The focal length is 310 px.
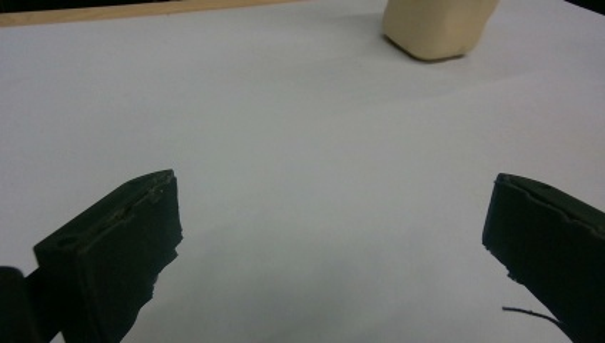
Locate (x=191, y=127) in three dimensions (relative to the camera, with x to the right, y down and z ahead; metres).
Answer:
(-0.075, -0.030, 0.212)

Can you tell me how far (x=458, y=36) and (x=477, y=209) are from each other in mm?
193

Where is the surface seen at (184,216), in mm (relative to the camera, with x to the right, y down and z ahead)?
(-62, 24, 163)

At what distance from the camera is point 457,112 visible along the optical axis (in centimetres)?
25.4

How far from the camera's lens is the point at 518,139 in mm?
237

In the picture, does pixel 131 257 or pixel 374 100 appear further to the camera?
pixel 374 100

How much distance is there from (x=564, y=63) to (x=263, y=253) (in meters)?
0.397

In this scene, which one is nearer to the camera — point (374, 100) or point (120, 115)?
point (120, 115)

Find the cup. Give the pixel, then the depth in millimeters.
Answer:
(435, 27), 281 millimeters

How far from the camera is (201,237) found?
0.511 feet

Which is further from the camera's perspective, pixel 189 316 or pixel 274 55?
pixel 274 55

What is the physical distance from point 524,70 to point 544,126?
102 mm

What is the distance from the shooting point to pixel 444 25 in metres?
0.278

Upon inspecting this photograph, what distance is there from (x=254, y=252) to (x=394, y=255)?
7.1 cm

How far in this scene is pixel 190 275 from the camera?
0.142 meters

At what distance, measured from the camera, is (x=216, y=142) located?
0.670 ft

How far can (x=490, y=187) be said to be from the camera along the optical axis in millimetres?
198

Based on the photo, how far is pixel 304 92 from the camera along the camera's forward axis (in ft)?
0.834
